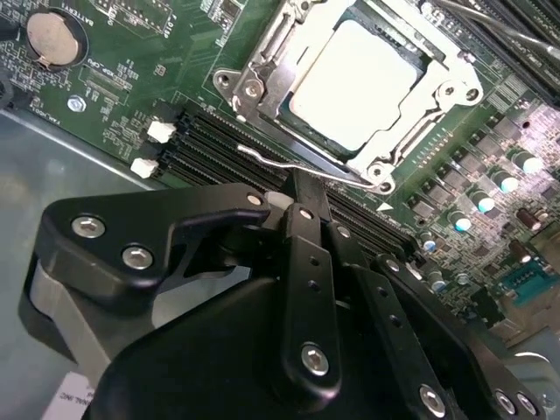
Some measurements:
### Say the depth of the surface at (60, 28). (Unit: centimetres)
It's roughly 13.7 centimeters from the lens.

### Pick the farther one: the surface at (127, 109) or the surface at (209, 343).
Farther: the surface at (127, 109)

### Say whether the surface at (367, 189) is located less than 10 centimeters from the camera that shot this. Write 1 for yes and 0 for no.
0

### Is the surface at (549, 261) less than 40 centimeters out from the lens? Write 1 for yes and 0 for no.
1

### Let me know the depth of the surface at (60, 242). (Unit: centimetres)
About 6.7 centimeters.

### Tell me the distance from the viewpoint to the surface at (469, 374). (Unit: centimetres)
Somewhere near 8.7 centimeters.

